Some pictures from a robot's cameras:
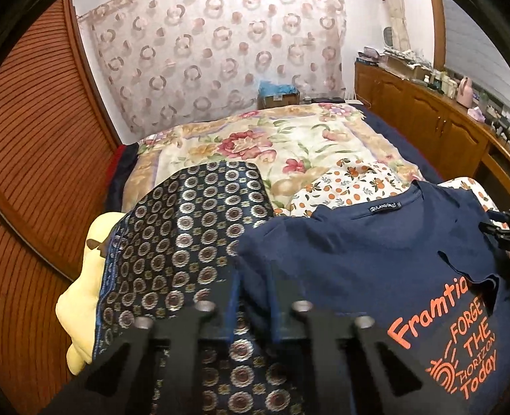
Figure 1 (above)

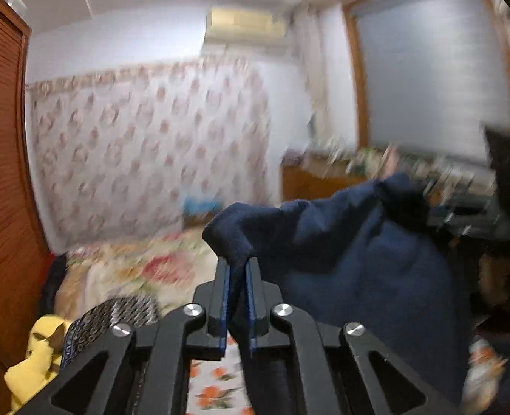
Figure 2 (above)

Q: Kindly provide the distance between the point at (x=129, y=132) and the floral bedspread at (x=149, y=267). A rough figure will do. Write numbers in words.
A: one hundred twenty-three centimetres
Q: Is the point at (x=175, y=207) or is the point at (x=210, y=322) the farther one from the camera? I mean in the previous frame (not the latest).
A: the point at (x=175, y=207)
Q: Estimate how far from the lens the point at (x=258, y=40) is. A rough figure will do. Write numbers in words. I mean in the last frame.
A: one hundred seventy-seven centimetres
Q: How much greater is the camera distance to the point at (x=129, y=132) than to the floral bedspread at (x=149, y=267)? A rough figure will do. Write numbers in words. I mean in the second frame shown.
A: fifty-eight centimetres
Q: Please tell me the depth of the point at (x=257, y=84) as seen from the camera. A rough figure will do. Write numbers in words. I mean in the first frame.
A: one hundred sixty-three centimetres
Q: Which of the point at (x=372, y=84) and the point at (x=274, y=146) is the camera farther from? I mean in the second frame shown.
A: the point at (x=274, y=146)
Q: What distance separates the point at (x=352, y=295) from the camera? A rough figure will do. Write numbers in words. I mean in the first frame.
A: seventeen centimetres
